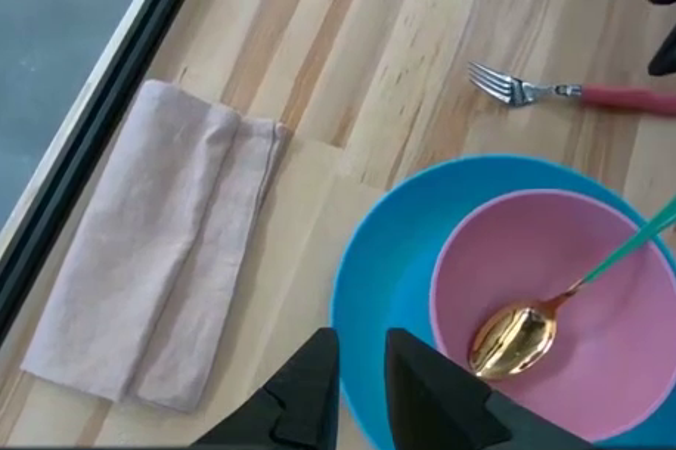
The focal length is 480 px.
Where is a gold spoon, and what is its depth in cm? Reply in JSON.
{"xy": [514, 340], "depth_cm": 31.7}
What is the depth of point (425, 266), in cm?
36.9
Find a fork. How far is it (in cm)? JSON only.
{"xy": [514, 90], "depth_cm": 40.6}
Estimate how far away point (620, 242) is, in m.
0.305
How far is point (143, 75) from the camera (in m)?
0.405
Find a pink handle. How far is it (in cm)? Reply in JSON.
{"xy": [644, 101], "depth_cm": 39.7}
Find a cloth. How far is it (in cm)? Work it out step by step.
Position in the image: (146, 281)
Opposite edges: (105, 397), (210, 105)
Size in pixels = √((210 − 105)² + (397 − 105)²) = 310 px
Actual size ≈ 23.3 cm
Distance from the camera = focal length × actual size ÷ size in pixels = 480 × 23.3 ÷ 310 = 36.1 cm
